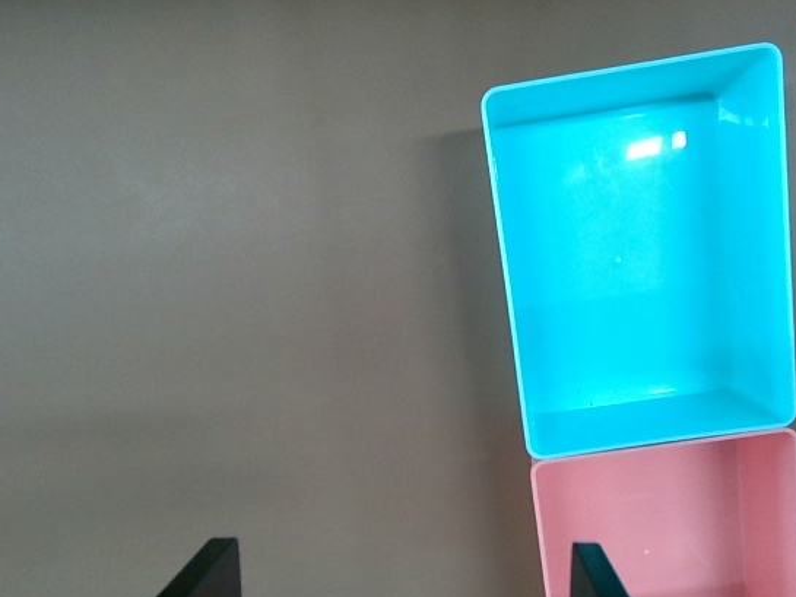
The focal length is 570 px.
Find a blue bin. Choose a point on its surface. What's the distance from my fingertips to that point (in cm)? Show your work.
Where the fingertips would meet: at (410, 555), depth ≈ 16.4 cm
Blue bin: at (640, 175), depth ≈ 54.4 cm
Forward = object depth − fingertip depth = 54.4 − 16.4 = 38.0 cm
Right of the fingertips ≈ 19.7 cm
Down from the fingertips ≈ -22.8 cm
Total distance = √(forward² + right² + down²) = √(38.0² + 19.7² + (-22.8)²) = 48.5 cm
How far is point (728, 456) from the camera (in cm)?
56.9
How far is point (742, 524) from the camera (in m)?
0.58
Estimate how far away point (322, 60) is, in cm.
53.0
